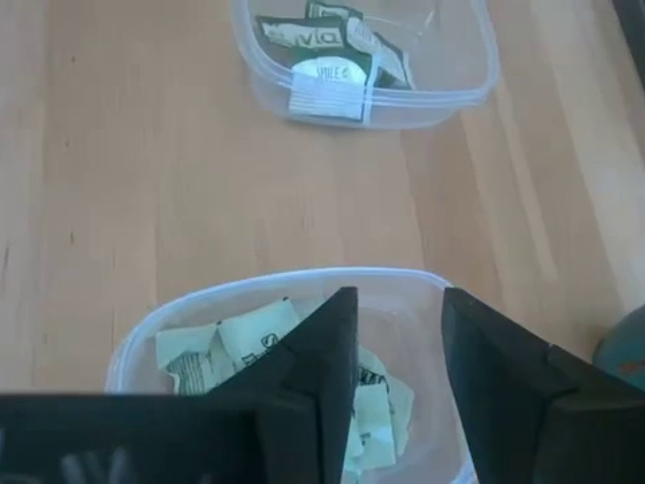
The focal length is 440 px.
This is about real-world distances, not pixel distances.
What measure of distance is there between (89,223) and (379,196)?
0.481ft

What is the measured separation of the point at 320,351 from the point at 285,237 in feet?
0.534

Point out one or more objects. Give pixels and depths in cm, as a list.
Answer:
- bin (145, 342): 19.9 cm

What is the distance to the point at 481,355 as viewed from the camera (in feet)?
0.257

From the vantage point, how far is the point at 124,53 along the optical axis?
23.8 centimetres

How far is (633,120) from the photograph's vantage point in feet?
1.091

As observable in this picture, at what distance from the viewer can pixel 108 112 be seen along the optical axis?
226 mm

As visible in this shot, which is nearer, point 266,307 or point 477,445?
point 477,445

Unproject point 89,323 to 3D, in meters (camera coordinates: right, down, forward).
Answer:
(-0.100, 0.035, 0.196)

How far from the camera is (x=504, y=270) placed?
0.258 m

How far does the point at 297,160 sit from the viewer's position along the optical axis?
245 mm

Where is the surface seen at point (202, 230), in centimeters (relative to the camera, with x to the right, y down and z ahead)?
(-5.8, -0.6, 22.0)

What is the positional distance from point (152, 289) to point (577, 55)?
35.6 centimetres

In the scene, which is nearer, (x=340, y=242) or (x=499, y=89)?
(x=340, y=242)

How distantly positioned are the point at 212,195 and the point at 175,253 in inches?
1.37

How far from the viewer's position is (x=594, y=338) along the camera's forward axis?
261 millimetres

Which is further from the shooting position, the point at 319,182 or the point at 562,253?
the point at 562,253

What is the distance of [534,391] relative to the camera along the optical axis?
0.197 ft
